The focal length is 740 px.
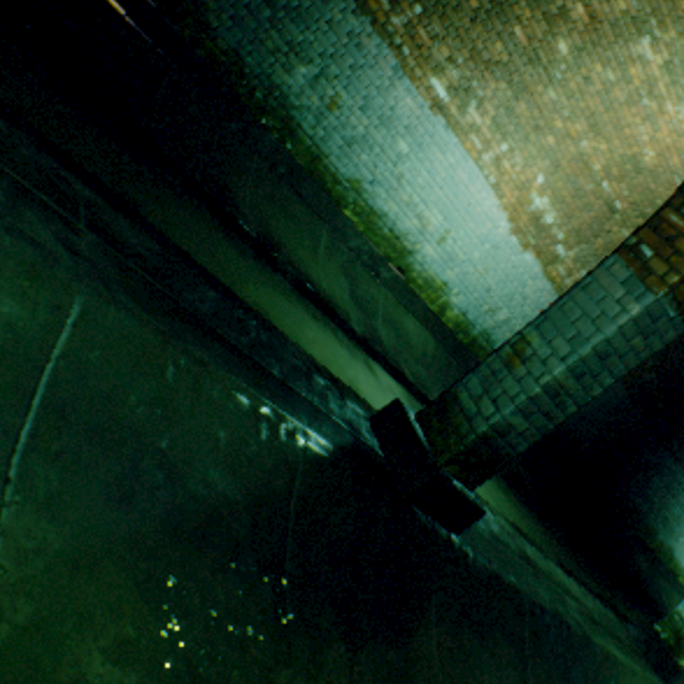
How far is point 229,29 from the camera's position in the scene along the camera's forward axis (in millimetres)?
7309

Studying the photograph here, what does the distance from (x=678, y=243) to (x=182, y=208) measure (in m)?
3.93

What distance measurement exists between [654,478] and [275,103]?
1170cm

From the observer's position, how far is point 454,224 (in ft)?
31.5

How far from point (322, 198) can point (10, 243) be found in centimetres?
636

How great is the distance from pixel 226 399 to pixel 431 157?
6.36 meters

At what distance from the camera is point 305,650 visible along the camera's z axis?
311cm

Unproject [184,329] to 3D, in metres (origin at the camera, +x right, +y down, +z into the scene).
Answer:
(-0.62, -0.08, 3.24)

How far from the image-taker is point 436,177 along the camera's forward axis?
357 inches

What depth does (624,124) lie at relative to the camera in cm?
859

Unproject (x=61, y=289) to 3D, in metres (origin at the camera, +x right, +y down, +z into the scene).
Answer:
(-0.91, -0.20, 2.68)

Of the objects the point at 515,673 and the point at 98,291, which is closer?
the point at 98,291

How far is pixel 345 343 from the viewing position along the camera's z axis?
8000 millimetres

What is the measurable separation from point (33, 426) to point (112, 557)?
46 cm

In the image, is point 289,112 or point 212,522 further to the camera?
point 289,112

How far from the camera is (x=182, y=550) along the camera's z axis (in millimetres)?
2804

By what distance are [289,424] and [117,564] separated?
1.14 metres

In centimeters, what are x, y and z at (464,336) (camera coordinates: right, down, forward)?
(185, -13, 1097)

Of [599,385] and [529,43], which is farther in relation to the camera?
[529,43]

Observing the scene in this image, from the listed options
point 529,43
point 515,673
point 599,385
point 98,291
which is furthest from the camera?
point 529,43

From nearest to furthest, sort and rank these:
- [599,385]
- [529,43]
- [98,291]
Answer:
[98,291]
[599,385]
[529,43]

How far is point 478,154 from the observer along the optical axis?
8.99 metres

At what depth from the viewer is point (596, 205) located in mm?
9866
